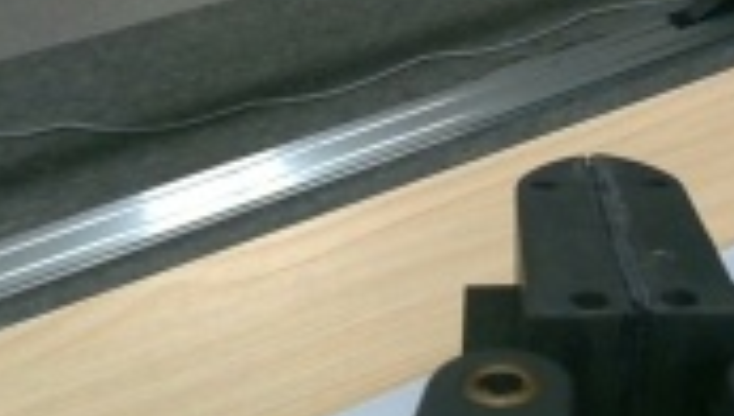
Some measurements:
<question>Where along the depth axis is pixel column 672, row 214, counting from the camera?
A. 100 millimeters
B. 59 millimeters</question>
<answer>A. 100 millimeters</answer>
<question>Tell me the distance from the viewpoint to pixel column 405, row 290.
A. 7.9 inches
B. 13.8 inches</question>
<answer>B. 13.8 inches</answer>
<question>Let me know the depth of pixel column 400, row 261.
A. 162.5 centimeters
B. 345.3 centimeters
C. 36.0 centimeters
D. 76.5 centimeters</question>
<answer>C. 36.0 centimeters</answer>
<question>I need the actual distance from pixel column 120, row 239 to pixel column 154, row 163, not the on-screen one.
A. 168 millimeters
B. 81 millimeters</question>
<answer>A. 168 millimeters</answer>
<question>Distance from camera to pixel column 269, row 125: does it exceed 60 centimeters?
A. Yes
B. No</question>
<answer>A. Yes</answer>
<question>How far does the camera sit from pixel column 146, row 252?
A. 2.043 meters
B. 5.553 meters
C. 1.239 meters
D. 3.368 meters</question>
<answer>C. 1.239 meters</answer>
